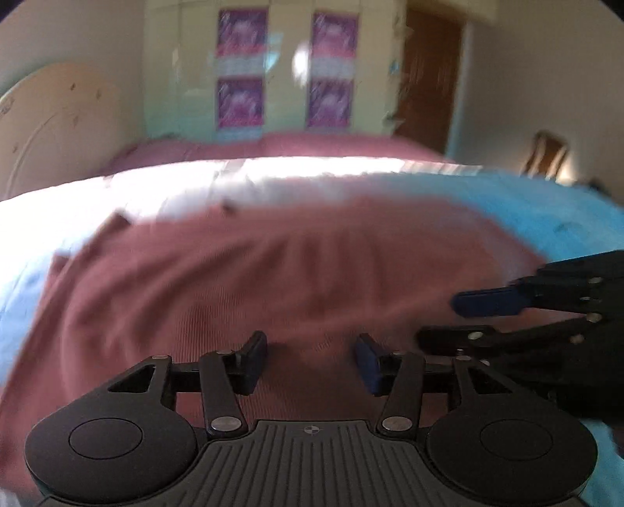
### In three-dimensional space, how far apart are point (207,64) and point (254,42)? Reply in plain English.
A string stretched from point (207,64) to point (254,42) would measure 38.5 cm.

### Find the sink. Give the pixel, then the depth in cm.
I can't answer that: there isn't a sink in the photo.

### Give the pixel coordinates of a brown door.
(429,78)

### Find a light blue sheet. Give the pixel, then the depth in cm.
(546,207), 35.0 cm

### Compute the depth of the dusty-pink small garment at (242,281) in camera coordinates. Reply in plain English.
Along the camera's viewing axis, the dusty-pink small garment at (242,281) is 18.0 cm out.

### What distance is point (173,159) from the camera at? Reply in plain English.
Point (173,159) has a depth from the camera of 129.2 cm.

